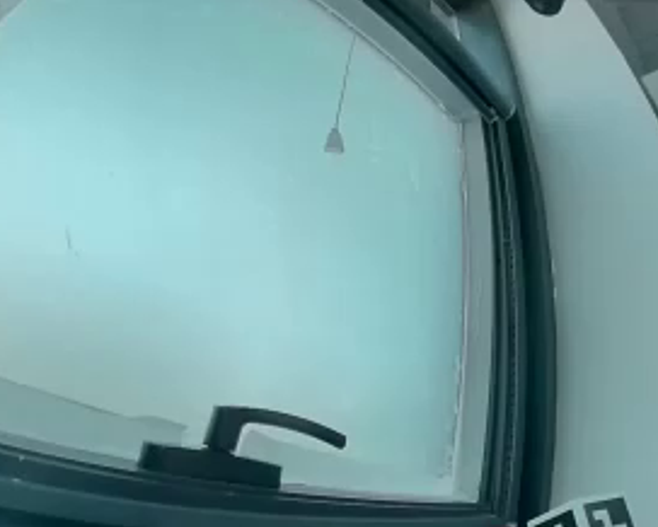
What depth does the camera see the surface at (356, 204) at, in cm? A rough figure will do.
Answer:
49 centimeters from the camera.
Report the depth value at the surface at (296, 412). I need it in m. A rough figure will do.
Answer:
The depth is 0.34 meters.
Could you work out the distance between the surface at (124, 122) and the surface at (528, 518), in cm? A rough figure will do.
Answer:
It's about 68 centimeters.
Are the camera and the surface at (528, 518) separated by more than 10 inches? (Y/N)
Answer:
Y
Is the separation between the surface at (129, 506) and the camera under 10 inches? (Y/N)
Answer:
Y
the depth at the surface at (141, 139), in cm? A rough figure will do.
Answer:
I'd estimate 33 centimeters.
